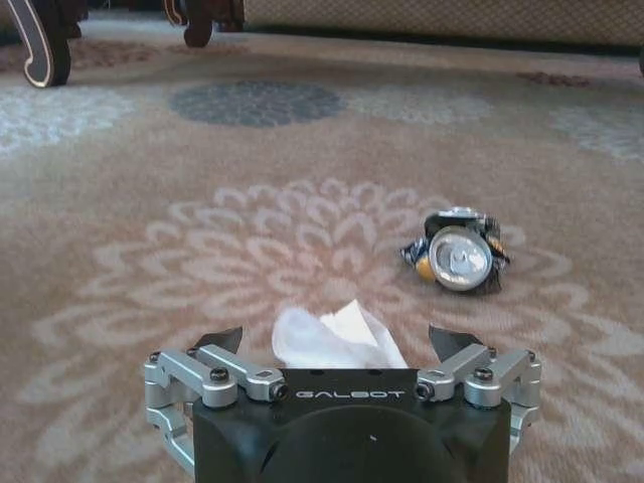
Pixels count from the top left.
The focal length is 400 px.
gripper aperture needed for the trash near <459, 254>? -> about 74 mm
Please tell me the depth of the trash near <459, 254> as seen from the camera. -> about 325 mm
